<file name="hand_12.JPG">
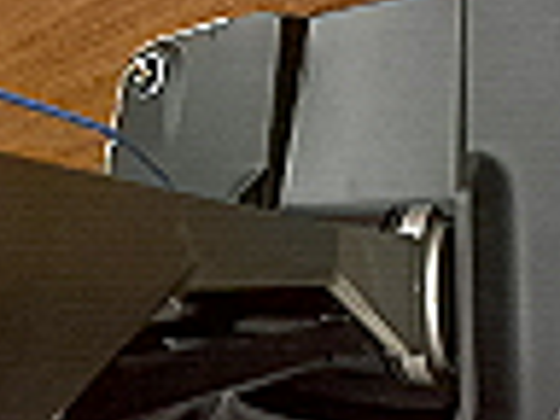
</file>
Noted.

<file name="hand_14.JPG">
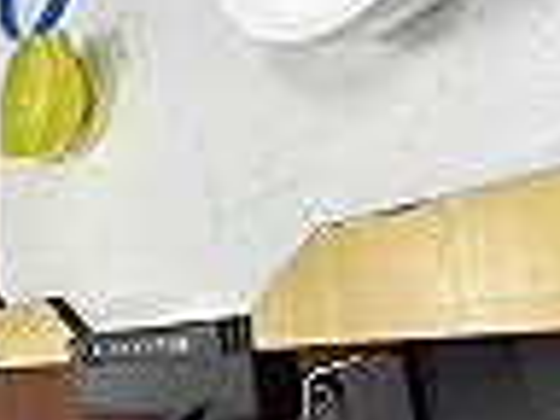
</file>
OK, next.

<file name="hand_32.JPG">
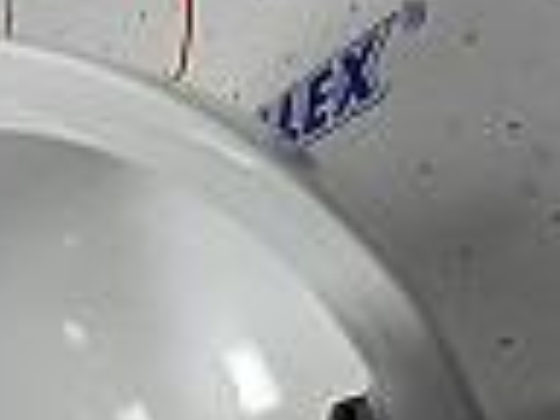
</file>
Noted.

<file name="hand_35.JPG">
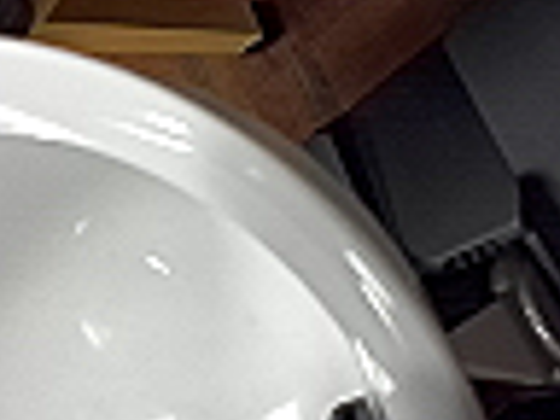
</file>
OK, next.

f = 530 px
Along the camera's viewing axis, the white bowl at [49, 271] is 0.17 m out.
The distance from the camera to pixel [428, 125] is 0.61 m.
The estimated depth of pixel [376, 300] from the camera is 0.10 m.
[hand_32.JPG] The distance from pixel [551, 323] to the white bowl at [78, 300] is 0.13 m.
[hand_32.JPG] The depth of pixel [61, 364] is 0.17 m.
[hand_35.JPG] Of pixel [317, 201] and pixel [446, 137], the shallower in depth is pixel [317, 201].
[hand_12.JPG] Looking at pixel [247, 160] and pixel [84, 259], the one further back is pixel [247, 160].
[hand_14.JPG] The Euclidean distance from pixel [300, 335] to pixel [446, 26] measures 0.18 m.
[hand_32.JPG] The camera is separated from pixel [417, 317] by 0.08 m.
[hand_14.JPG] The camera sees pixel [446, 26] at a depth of 0.25 m.
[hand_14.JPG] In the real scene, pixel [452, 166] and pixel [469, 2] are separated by 0.08 m, point to point.
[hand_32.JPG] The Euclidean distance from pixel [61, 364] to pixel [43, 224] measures 0.05 m.
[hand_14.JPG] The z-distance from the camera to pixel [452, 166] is 0.25 m.
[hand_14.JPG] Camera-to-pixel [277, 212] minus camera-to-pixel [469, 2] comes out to 0.09 m.
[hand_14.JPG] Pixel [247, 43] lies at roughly 0.35 m from the camera.
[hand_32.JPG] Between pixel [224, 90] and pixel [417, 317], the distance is 0.12 m.
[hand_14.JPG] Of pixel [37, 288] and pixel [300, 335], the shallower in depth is pixel [300, 335].
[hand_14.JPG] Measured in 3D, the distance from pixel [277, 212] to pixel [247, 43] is 0.12 m.
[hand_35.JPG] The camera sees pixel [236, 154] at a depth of 0.10 m.
